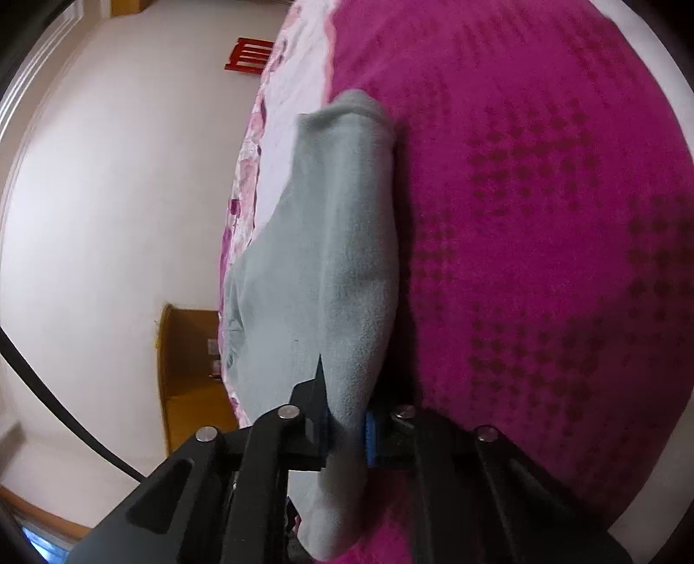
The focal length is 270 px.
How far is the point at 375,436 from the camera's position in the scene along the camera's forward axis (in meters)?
0.074

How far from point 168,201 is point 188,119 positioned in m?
0.636

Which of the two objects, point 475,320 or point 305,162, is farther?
point 305,162

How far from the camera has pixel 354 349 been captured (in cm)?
8.8

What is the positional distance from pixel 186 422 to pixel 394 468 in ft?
4.815

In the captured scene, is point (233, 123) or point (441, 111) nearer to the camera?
point (441, 111)

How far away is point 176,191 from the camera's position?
1390mm

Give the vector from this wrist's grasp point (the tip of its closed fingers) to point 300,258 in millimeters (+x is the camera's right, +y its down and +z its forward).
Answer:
(-27, -54, 15)

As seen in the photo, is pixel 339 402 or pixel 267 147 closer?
pixel 339 402

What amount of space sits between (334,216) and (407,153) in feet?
0.124

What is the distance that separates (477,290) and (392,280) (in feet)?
0.101

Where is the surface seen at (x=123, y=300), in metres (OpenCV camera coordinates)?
(-1.417, 0.051, 1.248)

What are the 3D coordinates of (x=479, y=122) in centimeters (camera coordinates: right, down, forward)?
(3.9, -5.1, 6.2)

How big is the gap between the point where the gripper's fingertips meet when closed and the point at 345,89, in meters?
0.168

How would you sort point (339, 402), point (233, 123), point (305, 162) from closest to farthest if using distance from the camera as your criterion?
point (339, 402), point (305, 162), point (233, 123)

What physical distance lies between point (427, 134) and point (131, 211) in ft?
6.187

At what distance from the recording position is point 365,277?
0.089 metres

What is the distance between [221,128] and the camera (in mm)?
1479

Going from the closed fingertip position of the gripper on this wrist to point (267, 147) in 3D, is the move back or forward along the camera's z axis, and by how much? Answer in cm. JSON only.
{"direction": "forward", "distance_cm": 19.8}

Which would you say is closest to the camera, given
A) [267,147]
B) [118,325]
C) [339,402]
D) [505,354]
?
[505,354]

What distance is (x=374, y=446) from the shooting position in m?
0.071

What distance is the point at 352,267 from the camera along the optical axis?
0.089 meters

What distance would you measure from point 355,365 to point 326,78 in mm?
216

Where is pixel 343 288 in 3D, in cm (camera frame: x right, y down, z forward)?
(-0.2, -0.1, 9.0)

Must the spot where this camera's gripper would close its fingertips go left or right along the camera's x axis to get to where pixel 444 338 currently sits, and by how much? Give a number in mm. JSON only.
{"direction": "right", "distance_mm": 28}

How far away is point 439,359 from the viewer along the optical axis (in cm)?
7.9

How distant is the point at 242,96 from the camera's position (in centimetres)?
151.2
